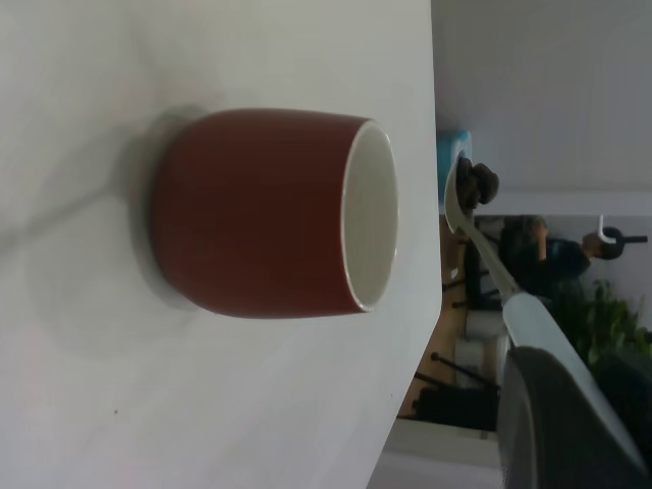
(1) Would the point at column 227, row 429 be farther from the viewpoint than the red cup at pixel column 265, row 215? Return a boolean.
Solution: true
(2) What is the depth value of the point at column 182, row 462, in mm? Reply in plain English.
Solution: From where the picture was taken, the point at column 182, row 462 is about 294 mm away.
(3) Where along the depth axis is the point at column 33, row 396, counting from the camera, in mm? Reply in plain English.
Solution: Relative to the camera, the point at column 33, row 396 sits at a depth of 212 mm.
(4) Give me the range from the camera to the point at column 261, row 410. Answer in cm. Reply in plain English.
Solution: The distance between the lens and the point at column 261, row 410 is 36.4 cm.
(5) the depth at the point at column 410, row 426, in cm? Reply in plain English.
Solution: The point at column 410, row 426 sits 246.4 cm from the camera.
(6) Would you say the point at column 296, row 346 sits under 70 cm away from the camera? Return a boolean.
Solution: true
